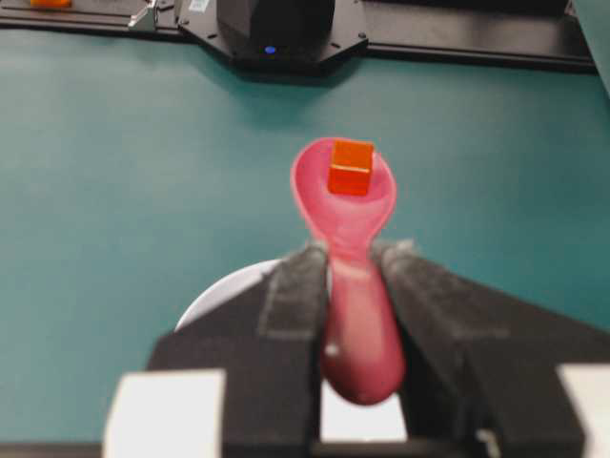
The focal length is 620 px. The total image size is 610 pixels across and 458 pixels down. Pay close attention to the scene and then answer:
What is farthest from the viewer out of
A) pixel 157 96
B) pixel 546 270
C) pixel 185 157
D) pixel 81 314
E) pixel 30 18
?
pixel 30 18

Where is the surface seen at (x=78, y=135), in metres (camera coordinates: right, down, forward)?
(-0.192, -0.089, 0.535)

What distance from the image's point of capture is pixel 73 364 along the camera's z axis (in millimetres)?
384

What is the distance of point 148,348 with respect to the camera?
39.8 centimetres

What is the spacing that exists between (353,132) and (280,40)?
12.9 centimetres

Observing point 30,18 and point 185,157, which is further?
point 30,18

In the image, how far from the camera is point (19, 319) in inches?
15.84

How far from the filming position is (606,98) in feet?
2.203

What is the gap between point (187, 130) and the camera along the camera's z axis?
55.6cm

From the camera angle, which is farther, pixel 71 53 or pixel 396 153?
pixel 71 53

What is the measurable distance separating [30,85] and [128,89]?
0.290 ft

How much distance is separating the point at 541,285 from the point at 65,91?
1.481 feet

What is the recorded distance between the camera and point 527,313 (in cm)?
9.5

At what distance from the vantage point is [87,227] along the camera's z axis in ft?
1.519

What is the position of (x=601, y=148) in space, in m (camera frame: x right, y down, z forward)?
(0.294, -0.088, 0.605)

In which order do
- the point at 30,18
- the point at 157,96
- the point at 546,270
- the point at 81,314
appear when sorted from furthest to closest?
the point at 30,18, the point at 157,96, the point at 546,270, the point at 81,314

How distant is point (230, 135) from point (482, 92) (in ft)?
0.918

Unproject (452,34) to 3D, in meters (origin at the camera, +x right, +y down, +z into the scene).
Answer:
(0.178, -0.239, 0.730)

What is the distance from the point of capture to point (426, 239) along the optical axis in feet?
1.621

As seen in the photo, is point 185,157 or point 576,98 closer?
point 185,157

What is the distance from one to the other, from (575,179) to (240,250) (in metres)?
0.319

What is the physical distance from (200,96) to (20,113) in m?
0.161

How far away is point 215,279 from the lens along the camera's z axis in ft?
1.452
